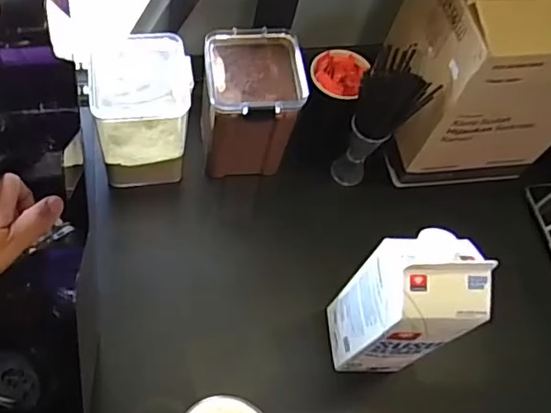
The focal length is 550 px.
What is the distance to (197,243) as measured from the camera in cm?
68.8

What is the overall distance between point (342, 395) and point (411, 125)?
1.069 ft

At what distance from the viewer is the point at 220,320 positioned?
0.66 meters

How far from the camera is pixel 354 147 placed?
70.6 cm

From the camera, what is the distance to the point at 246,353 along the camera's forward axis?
2.115 feet

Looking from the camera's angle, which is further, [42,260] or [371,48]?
[371,48]

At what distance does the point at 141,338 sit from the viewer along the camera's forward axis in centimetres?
61.6

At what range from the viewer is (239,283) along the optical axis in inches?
26.86

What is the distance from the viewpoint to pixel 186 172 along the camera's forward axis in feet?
2.38

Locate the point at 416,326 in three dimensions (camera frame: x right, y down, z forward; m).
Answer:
(0.112, 0.098, 0.483)

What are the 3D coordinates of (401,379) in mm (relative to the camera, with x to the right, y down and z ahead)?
(133, 190, 646)

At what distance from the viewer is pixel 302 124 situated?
749 millimetres

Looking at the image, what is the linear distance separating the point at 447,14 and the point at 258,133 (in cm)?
22.9

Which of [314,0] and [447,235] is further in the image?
[314,0]

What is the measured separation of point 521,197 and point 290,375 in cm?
37.9

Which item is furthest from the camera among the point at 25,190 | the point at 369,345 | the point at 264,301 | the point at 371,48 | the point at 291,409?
the point at 371,48

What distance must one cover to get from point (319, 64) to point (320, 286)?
0.916 feet

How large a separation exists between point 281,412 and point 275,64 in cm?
38.7

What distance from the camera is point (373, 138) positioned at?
66.2 cm

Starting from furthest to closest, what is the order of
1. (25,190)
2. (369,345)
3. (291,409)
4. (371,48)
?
(371,48)
(291,409)
(369,345)
(25,190)

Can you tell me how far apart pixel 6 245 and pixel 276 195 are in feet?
1.28

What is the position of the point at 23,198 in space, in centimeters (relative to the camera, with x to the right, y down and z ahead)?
(-22.7, -0.7, 46.7)

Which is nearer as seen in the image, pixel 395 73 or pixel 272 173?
pixel 395 73
